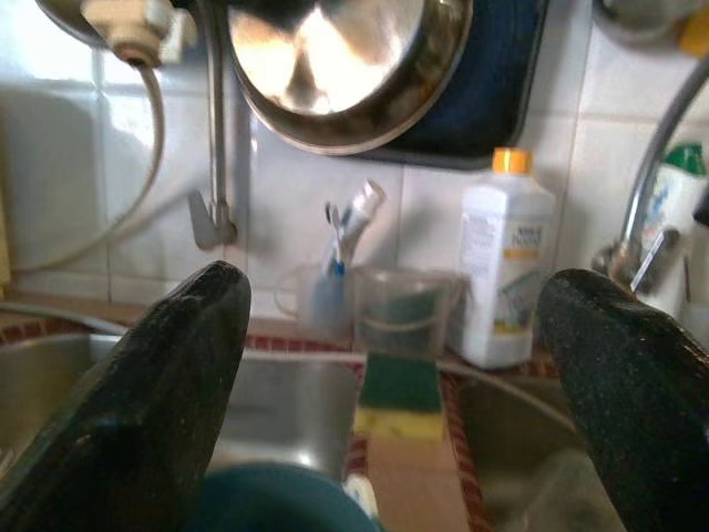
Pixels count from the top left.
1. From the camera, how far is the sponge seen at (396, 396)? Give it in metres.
I'd estimate 0.363 m.
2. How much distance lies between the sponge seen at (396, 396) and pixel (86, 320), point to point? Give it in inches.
Somewhere around 15.3 in.
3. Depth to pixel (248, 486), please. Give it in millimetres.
I'd say 158 mm.
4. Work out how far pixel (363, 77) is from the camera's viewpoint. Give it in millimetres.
It's 440 mm away.
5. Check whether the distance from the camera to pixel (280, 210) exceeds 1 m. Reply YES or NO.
NO
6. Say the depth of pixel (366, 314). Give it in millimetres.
I'd say 462 mm.
